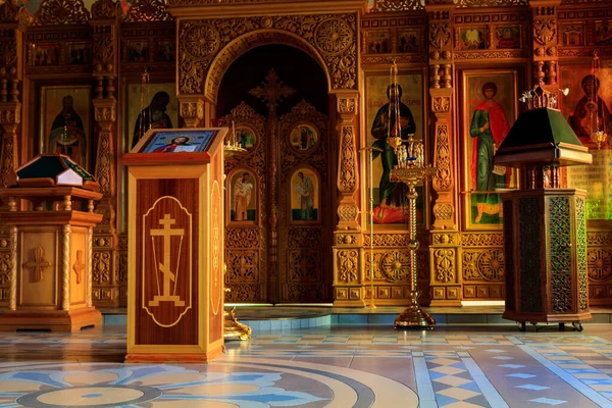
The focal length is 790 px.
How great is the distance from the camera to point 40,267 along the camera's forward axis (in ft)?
27.0

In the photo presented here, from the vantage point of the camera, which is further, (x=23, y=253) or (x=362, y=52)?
(x=362, y=52)

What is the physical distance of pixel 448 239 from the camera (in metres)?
10.4

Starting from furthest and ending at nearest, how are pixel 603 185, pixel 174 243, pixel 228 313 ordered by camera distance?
pixel 603 185 > pixel 228 313 > pixel 174 243

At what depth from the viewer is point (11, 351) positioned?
248 inches

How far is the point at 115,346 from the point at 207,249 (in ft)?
5.86

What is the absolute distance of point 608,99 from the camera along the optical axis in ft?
34.5

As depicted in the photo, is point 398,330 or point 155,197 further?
point 398,330

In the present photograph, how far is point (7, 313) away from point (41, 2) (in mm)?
5096

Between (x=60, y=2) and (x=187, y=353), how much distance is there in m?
7.59

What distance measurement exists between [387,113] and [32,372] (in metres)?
6.86

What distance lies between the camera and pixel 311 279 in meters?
11.3

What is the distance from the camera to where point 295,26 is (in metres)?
10.6

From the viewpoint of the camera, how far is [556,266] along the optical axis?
7.78 m

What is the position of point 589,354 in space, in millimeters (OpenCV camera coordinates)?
(2141, 1138, 5949)

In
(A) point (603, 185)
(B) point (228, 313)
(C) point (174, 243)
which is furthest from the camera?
(A) point (603, 185)

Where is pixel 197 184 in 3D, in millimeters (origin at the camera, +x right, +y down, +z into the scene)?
(-749, -137, 5426)

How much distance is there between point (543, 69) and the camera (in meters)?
10.5

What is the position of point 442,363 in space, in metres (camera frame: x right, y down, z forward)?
(0.93, 1.10, 5.40)

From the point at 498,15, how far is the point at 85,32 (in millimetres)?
5805

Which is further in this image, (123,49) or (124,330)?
(123,49)

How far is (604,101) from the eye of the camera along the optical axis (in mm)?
10531

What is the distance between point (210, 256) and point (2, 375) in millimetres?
1530
